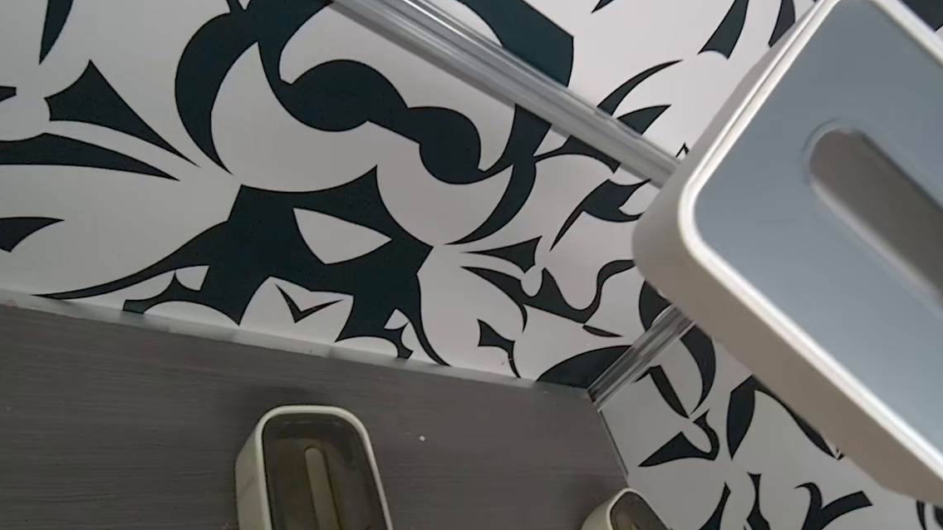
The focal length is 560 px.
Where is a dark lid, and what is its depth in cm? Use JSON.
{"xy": [326, 514], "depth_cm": 51.5}
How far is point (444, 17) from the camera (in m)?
0.498
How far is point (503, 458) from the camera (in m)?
0.816
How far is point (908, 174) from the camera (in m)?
0.212
